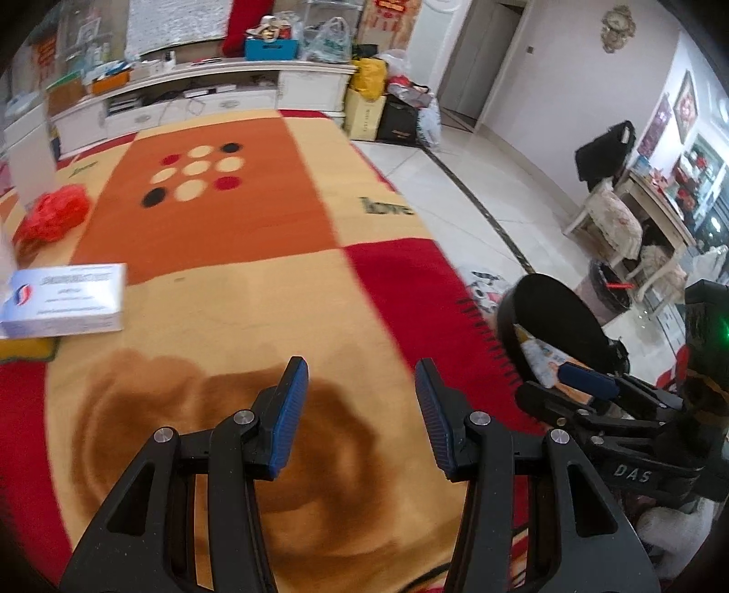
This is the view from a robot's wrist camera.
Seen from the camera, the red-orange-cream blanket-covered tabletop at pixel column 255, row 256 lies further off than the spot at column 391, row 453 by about 6.1 cm.
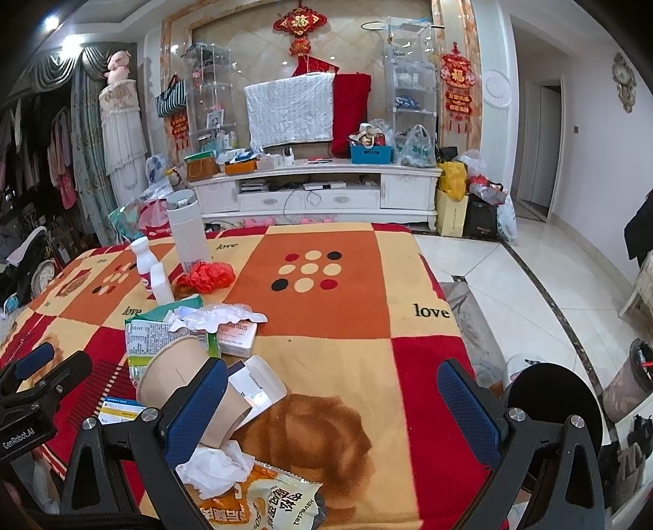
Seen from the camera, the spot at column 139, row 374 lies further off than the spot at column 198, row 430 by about 13.1 cm.
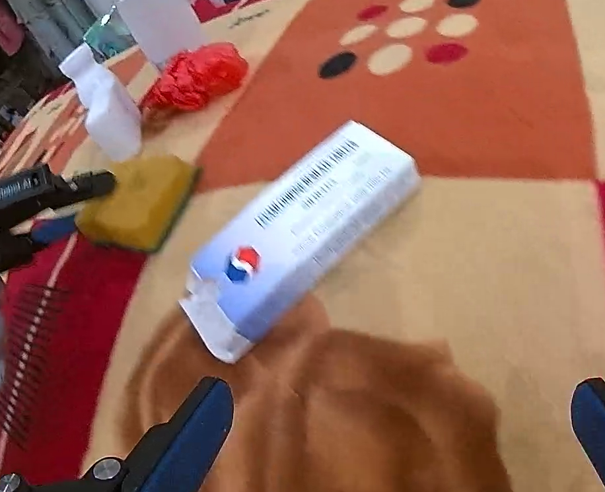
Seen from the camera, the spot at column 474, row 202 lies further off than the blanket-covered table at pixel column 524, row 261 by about 2.5 cm.
